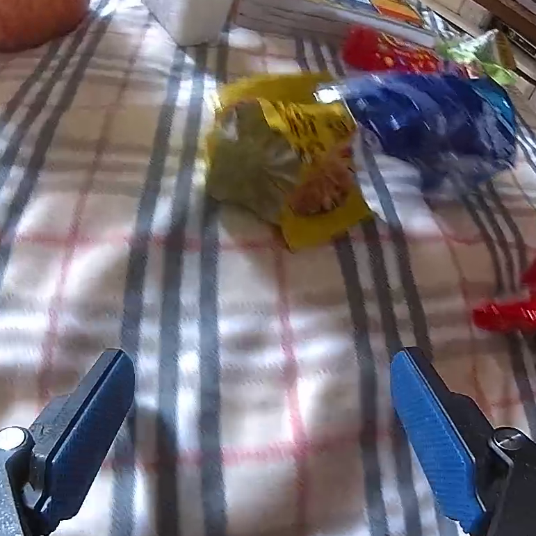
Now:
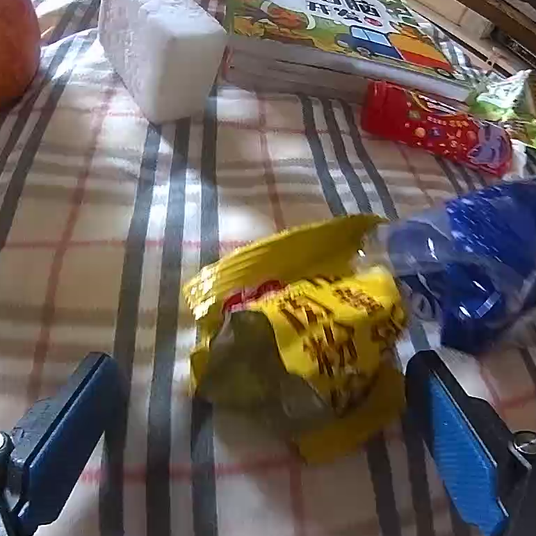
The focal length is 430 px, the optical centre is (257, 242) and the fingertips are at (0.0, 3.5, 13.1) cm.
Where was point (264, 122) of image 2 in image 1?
[264, 50]
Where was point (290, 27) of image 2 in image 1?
out of view
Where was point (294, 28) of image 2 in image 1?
out of view
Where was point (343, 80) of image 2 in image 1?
[329, 26]
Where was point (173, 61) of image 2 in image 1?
out of view
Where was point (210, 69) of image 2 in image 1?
[224, 8]
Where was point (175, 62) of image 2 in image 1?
out of view
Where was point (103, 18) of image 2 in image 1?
out of view
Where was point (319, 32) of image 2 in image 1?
out of view
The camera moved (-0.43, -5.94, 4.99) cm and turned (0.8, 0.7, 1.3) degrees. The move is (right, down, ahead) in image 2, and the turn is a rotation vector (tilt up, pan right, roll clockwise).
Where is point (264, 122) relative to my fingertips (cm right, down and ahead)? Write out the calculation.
Same point in image 1: (264, 50)
Lens distortion: too large to triangulate
Estimated depth ≈ 20.5 cm
Right of the camera ≈ 0.3 cm
Down from the camera ≈ -5.9 cm
Offset = (right, down, depth) − fingertips = (0.3, -5.9, 20.5) − (0.0, 3.5, 13.1) = (0.3, -9.4, 7.4) cm
Between the fingers? no
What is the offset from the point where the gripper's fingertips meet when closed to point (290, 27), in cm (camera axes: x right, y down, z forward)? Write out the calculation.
Same point in image 1: out of view, so can't triangulate
Estimated depth ≈ 22.8 cm
Right of the camera ≈ 1.9 cm
Down from the camera ≈ -12.5 cm
Offset = (right, down, depth) − fingertips = (1.9, -12.5, 22.8) − (0.0, 3.5, 13.1) = (1.9, -16.0, 9.7) cm
Between the fingers? no
